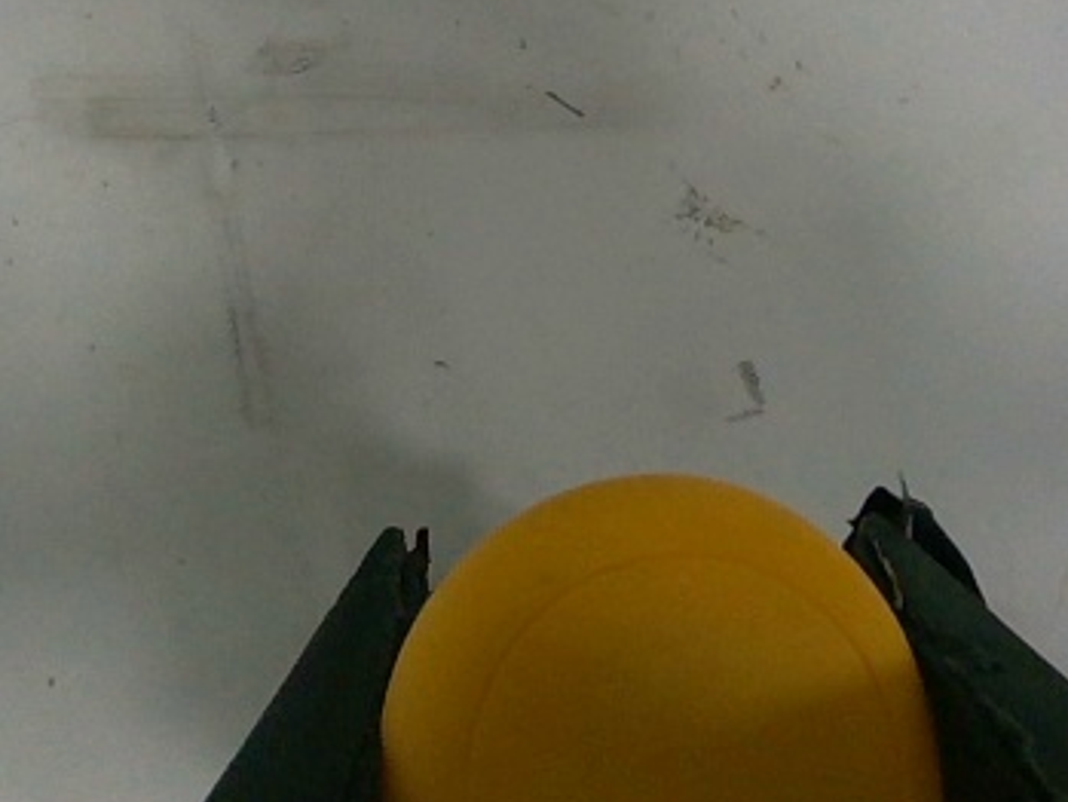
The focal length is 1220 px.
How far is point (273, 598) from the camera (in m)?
0.153
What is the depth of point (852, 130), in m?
0.180
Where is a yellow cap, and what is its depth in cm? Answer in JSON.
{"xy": [662, 769], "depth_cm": 7.5}
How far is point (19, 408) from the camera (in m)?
0.154
